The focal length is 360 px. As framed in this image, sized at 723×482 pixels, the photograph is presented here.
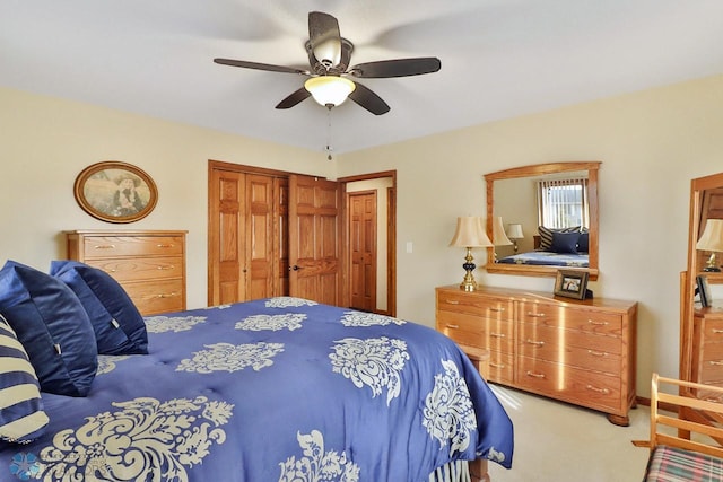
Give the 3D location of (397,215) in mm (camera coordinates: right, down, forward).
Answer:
(410, -299, 4203)

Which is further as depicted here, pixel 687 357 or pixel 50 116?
pixel 50 116

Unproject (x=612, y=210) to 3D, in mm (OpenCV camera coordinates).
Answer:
(1961, -238, 2848)

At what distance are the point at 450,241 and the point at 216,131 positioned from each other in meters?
2.66

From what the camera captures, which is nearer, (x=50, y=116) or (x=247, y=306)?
(x=247, y=306)

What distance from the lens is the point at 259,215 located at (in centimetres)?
424

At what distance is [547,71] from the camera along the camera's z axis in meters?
2.42

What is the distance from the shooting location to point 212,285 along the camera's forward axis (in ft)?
12.4

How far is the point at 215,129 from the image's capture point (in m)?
3.71

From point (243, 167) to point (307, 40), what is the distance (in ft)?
7.27

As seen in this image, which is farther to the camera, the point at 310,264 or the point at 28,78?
the point at 310,264

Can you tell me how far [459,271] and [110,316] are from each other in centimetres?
300

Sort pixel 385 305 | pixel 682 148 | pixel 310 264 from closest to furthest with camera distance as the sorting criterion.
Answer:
pixel 682 148 → pixel 310 264 → pixel 385 305

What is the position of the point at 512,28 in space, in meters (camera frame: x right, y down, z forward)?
(0.79, -1.12, 1.92)

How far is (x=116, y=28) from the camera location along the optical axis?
1917 millimetres

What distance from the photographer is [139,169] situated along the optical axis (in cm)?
321

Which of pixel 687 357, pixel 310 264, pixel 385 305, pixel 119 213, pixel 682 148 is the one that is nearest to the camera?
pixel 687 357

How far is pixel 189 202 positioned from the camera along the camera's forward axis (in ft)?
11.7

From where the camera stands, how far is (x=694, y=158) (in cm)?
252

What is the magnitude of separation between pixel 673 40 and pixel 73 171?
4159mm

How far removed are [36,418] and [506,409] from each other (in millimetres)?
2709

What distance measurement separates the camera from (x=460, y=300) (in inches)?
126

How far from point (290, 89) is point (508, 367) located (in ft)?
9.10
